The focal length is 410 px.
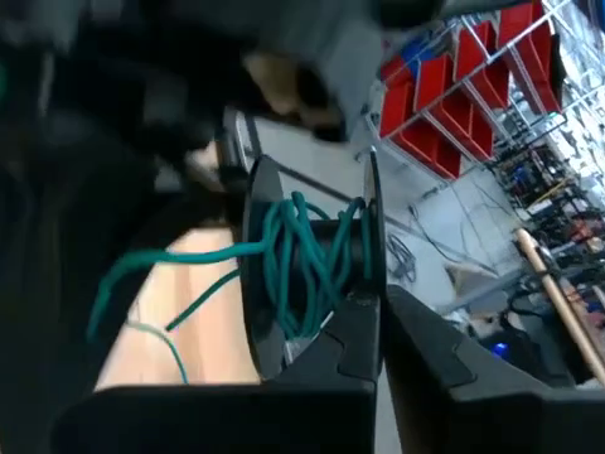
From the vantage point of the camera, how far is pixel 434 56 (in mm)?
2847

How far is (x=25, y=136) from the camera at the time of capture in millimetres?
106

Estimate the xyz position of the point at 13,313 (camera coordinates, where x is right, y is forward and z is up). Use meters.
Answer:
(-0.073, 0.110, -0.022)

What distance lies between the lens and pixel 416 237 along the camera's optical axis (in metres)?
3.04

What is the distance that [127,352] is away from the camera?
0.27 m

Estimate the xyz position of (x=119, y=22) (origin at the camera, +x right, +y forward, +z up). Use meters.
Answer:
(-0.047, 0.109, 0.052)

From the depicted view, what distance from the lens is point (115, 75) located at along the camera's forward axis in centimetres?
11.5

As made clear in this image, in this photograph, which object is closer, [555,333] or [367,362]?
[367,362]

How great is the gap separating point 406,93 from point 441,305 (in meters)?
1.52

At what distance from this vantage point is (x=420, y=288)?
2.60m

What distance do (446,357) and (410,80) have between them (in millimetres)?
3146

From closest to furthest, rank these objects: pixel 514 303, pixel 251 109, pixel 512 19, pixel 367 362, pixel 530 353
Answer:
pixel 367 362, pixel 251 109, pixel 530 353, pixel 514 303, pixel 512 19

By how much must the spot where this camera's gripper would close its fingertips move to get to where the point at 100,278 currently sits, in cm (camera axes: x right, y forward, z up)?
(-7.6, 0.9, 0.5)

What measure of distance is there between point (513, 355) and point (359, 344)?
89.91 inches

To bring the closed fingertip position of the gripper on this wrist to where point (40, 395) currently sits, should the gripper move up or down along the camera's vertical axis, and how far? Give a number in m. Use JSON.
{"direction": "down", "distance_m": 0.024}

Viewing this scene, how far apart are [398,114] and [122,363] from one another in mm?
2867

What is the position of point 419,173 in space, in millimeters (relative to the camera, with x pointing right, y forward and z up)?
(1140, 3878, 522)

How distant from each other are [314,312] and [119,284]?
0.188ft

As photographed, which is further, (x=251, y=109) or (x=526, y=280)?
(x=526, y=280)

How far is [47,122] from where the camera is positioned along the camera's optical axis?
0.338ft

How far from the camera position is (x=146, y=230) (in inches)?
5.11

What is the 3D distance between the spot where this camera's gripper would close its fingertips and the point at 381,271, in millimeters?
7

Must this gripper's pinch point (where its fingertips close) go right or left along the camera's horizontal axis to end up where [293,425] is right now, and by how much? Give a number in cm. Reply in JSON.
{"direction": "left", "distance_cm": 2.2}

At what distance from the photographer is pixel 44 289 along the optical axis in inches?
4.34

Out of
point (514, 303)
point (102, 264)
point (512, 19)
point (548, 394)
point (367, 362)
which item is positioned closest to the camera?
point (548, 394)

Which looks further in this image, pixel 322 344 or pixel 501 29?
pixel 501 29

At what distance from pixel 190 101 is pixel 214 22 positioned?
27mm
